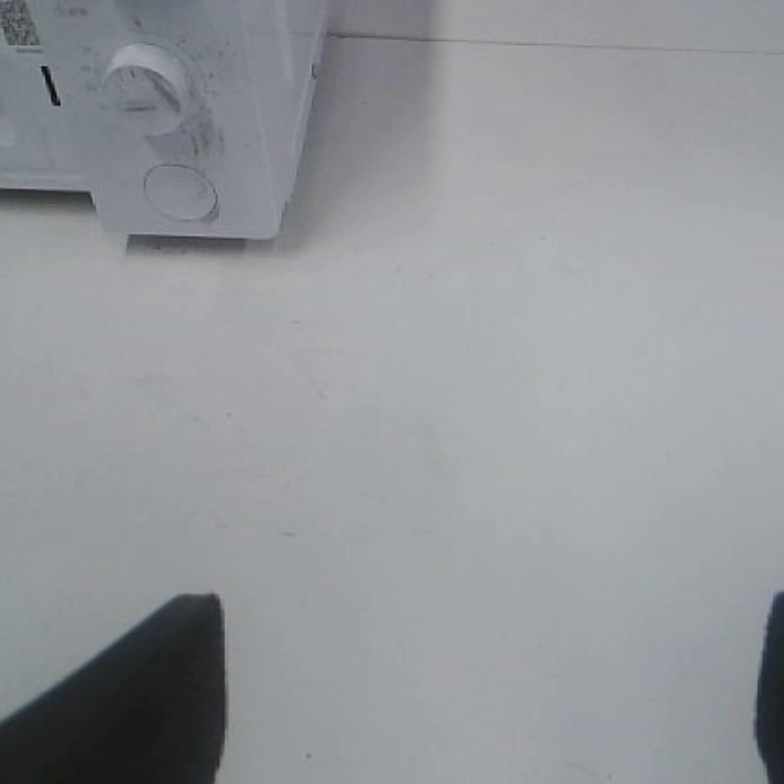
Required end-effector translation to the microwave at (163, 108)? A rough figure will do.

Roughly 144 millimeters to the left, 49 millimeters up and 356 millimeters forward.

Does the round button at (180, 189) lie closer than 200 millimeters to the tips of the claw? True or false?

false

